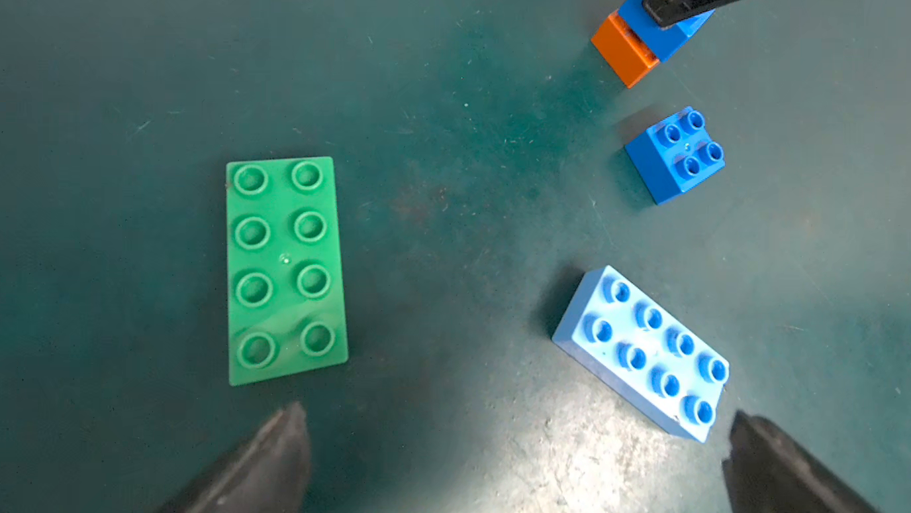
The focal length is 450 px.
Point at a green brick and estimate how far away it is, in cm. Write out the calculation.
Pixel: (285, 269)
Edge pixels: (280, 159), (288, 375)
Size in the image = √((288 − 280)² + (375 − 159)²) = 216 px
True size ≈ 6.3 cm
Distance = focal length × true size / size in the image = 450 × 6.3 / 216 = 13.1 cm
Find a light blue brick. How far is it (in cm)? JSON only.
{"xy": [642, 350], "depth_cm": 16.3}
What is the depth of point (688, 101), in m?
0.236
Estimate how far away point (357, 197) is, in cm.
16.6
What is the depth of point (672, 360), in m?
0.167
